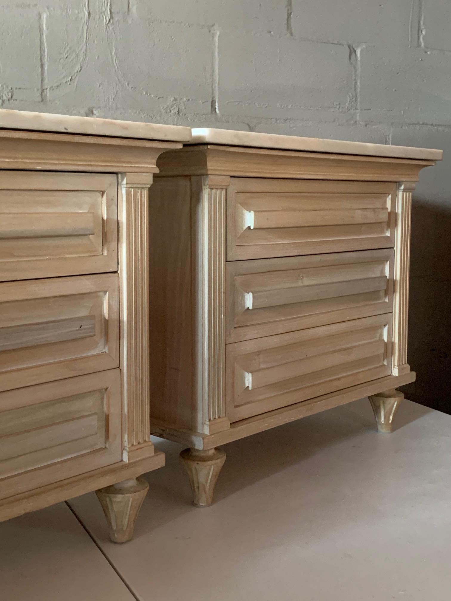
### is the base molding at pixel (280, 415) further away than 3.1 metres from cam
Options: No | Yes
No

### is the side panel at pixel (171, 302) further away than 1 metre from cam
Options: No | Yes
Yes

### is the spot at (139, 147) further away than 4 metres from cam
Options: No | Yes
No

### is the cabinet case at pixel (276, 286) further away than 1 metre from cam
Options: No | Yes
Yes

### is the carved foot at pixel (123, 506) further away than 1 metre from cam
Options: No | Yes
Yes

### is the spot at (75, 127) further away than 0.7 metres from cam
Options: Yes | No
Yes

